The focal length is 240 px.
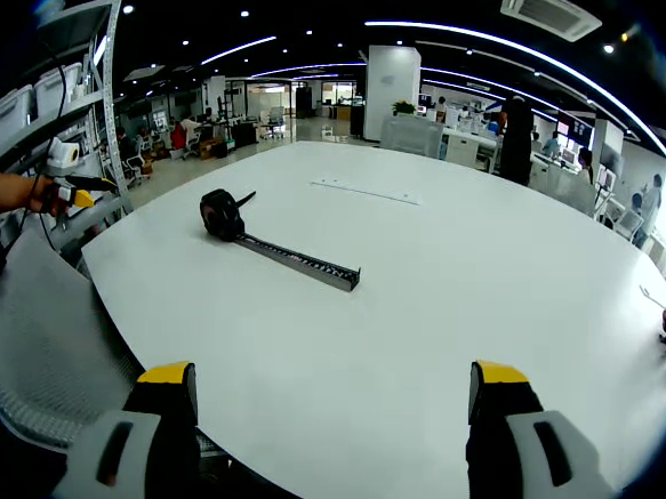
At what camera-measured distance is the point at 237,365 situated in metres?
0.22

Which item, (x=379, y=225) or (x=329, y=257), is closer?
(x=329, y=257)

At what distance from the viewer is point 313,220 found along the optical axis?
472mm

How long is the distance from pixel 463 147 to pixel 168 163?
5.46 metres

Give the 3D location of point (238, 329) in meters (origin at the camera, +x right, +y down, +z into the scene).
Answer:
(-0.112, 0.094, 0.259)

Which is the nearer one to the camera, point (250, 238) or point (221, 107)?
point (250, 238)

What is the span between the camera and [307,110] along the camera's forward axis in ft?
18.11

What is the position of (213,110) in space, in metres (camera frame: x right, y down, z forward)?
(-3.012, -3.519, 4.815)

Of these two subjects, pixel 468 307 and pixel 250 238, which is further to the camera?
pixel 250 238

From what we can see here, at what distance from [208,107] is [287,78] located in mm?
2199

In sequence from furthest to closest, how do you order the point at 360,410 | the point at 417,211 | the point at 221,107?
the point at 221,107
the point at 417,211
the point at 360,410

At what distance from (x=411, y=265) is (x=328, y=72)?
671.5cm

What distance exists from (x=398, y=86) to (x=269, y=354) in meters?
5.84

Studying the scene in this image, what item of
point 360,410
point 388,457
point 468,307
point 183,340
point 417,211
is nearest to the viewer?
point 388,457

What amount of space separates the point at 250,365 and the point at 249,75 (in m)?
7.39

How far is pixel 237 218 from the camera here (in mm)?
402

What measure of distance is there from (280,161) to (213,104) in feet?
19.88

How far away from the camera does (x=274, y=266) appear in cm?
35.7

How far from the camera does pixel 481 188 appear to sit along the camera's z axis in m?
0.71

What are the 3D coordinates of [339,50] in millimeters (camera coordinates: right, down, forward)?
(170, -5135, 4691)

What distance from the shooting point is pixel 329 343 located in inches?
9.84

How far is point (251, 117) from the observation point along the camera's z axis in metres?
5.08

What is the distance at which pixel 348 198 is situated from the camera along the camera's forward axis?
1.867ft
